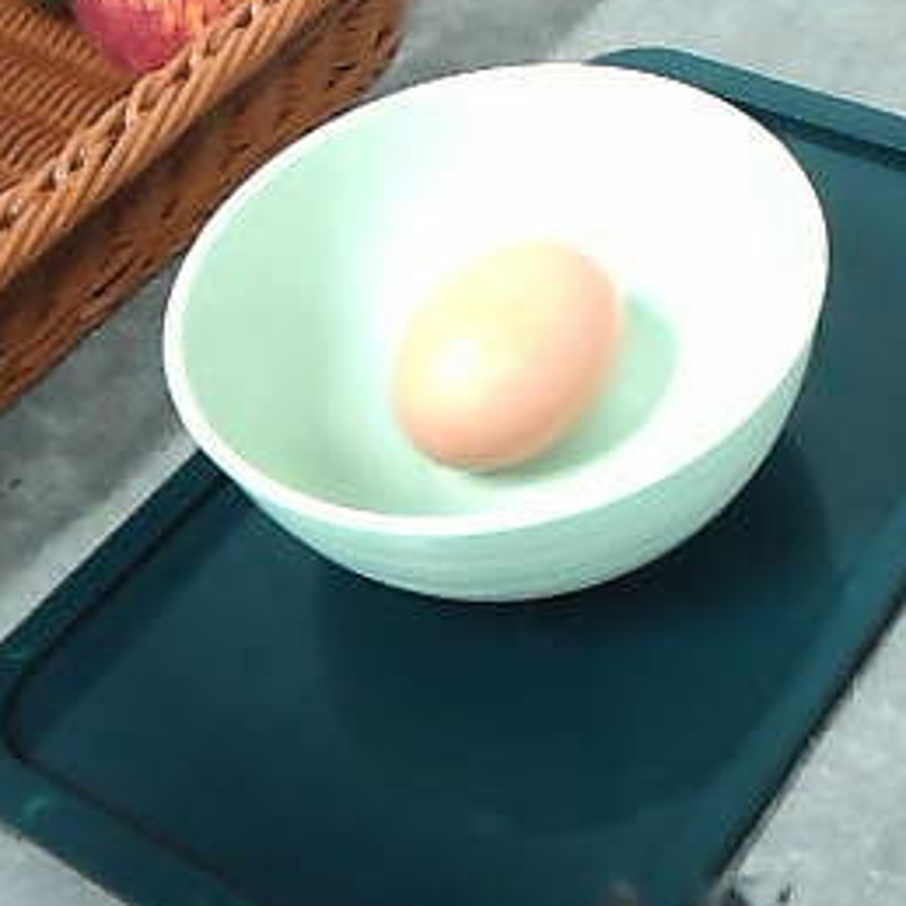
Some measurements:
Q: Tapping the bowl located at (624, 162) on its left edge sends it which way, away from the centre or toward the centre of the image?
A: away from the centre
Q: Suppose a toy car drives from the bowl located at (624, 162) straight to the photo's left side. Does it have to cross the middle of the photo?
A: yes
